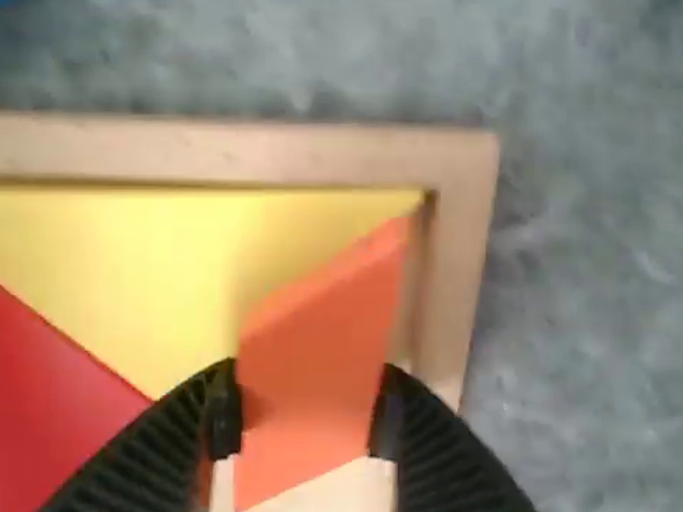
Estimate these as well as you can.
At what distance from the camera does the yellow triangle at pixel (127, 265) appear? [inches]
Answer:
Around 4.8 inches.
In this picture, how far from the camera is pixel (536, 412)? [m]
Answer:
Around 0.144 metres.
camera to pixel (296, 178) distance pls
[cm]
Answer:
Around 11.7 centimetres.
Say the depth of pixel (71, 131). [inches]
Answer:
Around 4.4 inches.
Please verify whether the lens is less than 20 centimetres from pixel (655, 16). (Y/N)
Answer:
Y.
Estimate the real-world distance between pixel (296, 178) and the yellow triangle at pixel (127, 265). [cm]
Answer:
Around 3.8 centimetres.
